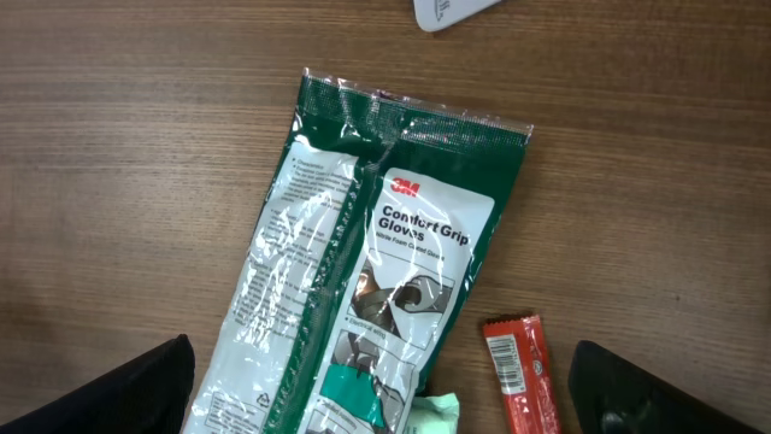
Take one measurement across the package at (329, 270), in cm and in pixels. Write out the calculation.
Real size ≈ 12.8 cm
Edge pixels: (250, 243), (457, 313)
Size in the image = √((457 − 250)² + (313 − 243)²) = 219 px
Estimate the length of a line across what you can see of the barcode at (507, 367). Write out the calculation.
Real size ≈ 3.1 cm
Edge pixels: (500, 337), (514, 393)
Size in the image = √((514 − 500)² + (393 − 337)²) = 58 px
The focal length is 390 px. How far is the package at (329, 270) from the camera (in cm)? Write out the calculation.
Depth = focal length × real size ÷ size in the image = 390 × 12.8 ÷ 219 = 22.8 cm
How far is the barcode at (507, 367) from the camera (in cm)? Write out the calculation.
Depth = focal length × real size ÷ size in the image = 390 × 3.1 ÷ 58 = 20.8 cm
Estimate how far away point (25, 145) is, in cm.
26.7
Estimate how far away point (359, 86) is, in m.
0.232
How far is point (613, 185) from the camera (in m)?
0.228
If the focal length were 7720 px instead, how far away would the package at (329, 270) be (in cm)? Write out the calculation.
Depth = focal length × real size ÷ size in the image = 7720 × 12.8 ÷ 219 = 451.2 cm
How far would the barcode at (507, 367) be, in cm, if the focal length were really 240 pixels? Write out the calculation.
Depth = focal length × real size ÷ size in the image = 240 × 3.1 ÷ 58 = 12.8 cm
